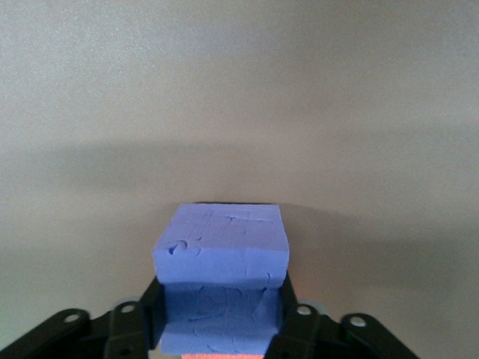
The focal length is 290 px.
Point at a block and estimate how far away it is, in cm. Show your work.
Pixel: (227, 246)
Edges: (155, 247), (287, 245)
Size in pixels = √((287 − 155)² + (247 − 245)²) = 132 px
True size ≈ 5.8 cm
Distance = focal length × true size ÷ size in pixels = 290 × 5.8 ÷ 132 = 12.7 cm
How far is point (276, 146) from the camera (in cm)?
17.4
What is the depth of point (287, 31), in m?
0.157
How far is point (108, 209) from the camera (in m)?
0.199
